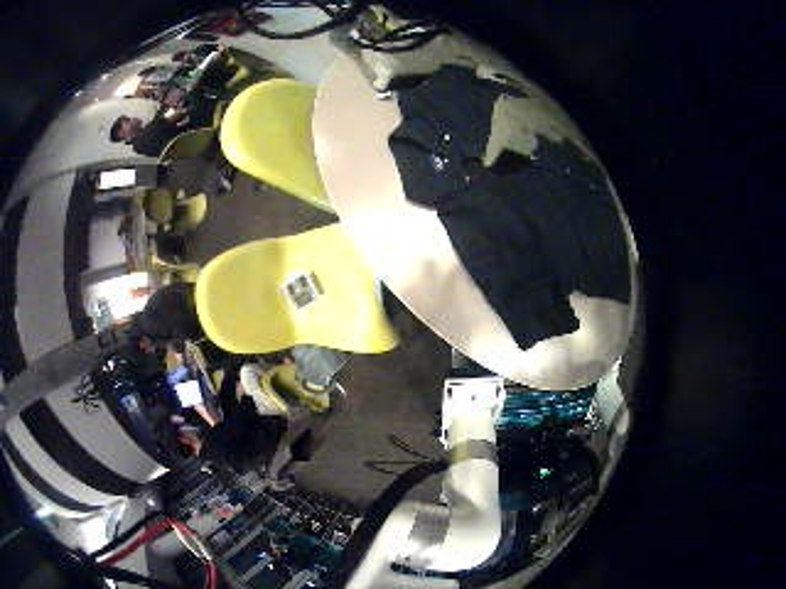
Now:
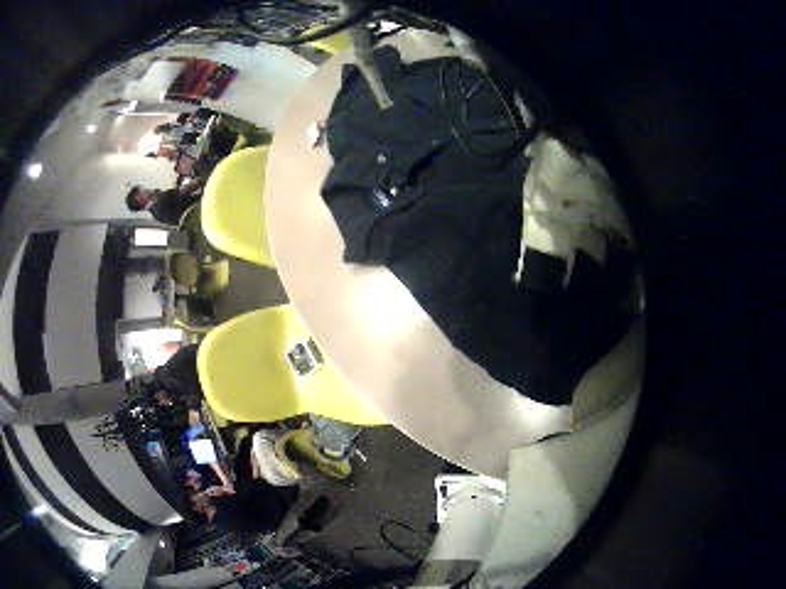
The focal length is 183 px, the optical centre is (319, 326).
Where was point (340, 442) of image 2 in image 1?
[325, 375]
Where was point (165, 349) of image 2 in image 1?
[133, 296]
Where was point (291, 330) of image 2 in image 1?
[290, 262]
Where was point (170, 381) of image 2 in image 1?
[151, 326]
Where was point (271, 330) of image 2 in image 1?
[271, 261]
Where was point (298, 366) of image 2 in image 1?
[297, 299]
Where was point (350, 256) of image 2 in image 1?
[416, 195]
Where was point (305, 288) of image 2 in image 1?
[362, 213]
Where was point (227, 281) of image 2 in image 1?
[203, 216]
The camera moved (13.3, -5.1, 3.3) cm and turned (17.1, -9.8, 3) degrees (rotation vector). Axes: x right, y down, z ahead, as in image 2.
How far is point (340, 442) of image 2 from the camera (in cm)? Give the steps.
In image 1: (325, 375)
Lens distortion: too large to triangulate
Estimated depth ≈ 103.8 cm
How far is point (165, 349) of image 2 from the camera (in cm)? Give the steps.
In image 1: (133, 296)
Lens distortion: too large to triangulate
Estimated depth ≈ 549.5 cm
